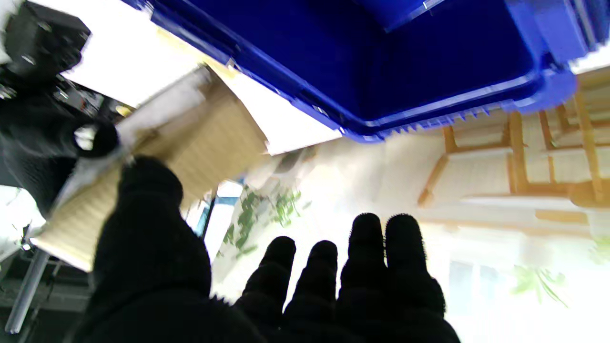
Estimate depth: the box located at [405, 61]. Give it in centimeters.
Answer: 29.6
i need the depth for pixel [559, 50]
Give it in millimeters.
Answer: 147
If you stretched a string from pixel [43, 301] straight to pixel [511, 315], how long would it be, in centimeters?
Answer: 401.1
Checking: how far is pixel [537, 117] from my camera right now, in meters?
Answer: 0.501
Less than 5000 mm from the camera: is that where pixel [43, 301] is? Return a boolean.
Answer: true
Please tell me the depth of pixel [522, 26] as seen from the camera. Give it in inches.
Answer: 6.1
